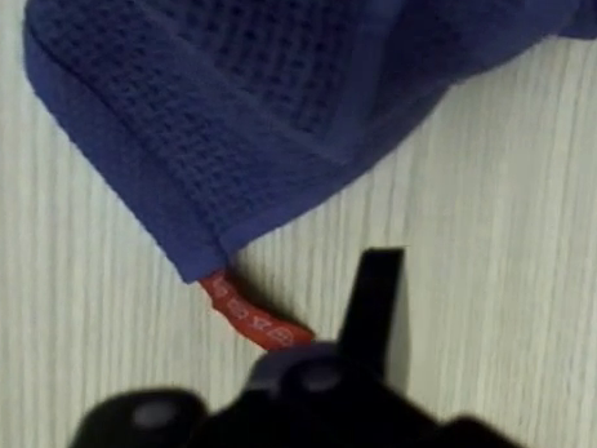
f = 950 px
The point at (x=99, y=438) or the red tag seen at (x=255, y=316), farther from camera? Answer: the red tag seen at (x=255, y=316)
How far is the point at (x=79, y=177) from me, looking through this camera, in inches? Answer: 12.6 inches
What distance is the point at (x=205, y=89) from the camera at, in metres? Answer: 0.288 metres
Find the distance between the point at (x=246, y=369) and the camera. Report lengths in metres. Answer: 0.329 metres
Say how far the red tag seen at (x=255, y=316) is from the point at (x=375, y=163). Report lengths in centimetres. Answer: 6.4 centimetres
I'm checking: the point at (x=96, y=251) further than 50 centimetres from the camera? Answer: no
